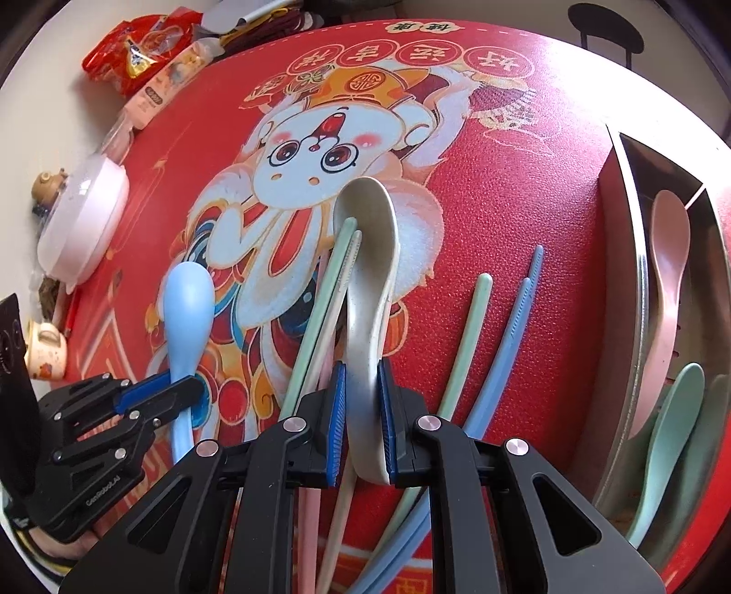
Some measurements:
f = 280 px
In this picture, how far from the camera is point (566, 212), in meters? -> Looks like 0.122 meters.
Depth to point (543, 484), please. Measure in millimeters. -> Looks like 51 millimeters.
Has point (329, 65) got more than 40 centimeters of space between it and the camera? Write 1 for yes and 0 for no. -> 0
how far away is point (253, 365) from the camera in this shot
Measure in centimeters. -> Maybe 15.1 centimeters.
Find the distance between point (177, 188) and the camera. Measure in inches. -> 9.5 inches from the camera.
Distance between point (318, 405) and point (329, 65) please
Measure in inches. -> Around 13.3 inches, point to point.
